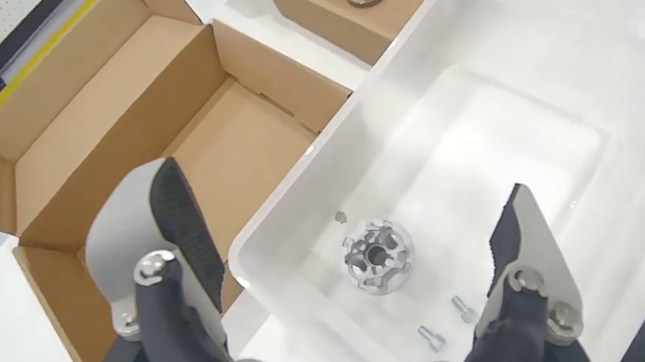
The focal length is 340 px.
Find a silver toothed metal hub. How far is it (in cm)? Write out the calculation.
Position in the image: (378, 250)
Endpoints: (351, 278), (406, 233)
Size in the image = sqrt((406 - 351)^2 + (278 - 233)^2) = 71 px
Actual size ≈ 5.9 cm
Distance = focal length * actual size / size in the image = 340 * 5.9 / 71 = 28.3 cm
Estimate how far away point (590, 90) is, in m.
0.290
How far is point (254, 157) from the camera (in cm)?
38.3
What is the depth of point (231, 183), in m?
0.378
